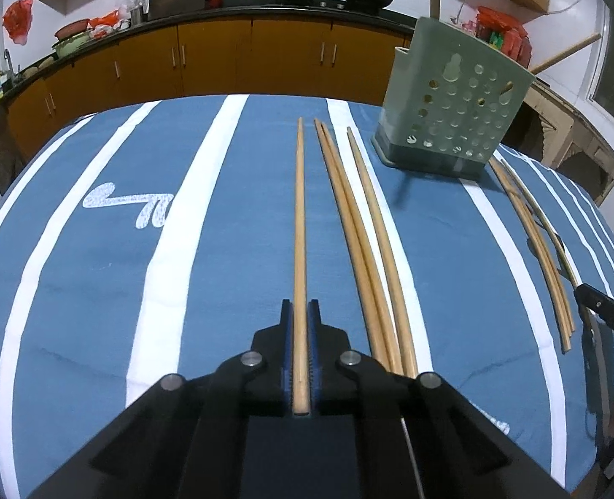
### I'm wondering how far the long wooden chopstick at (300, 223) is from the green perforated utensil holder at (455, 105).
around 0.169 m

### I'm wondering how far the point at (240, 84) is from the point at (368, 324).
around 1.394 m

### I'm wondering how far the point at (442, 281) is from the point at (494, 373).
around 0.072 m

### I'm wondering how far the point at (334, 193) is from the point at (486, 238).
around 0.138 m

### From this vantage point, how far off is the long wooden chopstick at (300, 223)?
around 0.165 m

